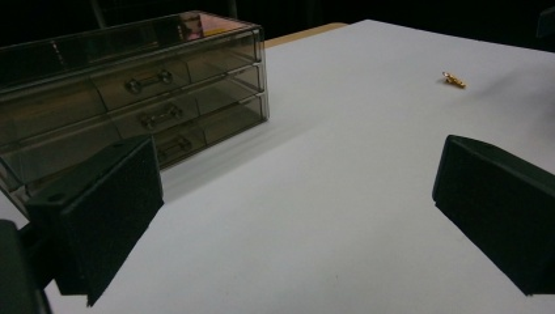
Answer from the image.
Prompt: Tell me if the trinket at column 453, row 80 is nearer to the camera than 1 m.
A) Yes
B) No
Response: A

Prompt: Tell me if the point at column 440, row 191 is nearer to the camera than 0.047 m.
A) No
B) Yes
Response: A

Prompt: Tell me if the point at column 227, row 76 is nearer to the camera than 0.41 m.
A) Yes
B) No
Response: A

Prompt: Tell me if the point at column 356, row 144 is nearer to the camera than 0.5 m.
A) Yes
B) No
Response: A

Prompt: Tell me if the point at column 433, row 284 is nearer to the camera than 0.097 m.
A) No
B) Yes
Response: A

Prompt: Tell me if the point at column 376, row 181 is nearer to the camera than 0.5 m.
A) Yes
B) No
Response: A

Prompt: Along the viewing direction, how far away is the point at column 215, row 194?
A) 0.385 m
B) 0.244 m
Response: B

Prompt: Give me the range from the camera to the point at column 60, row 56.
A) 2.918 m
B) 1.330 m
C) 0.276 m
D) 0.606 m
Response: C

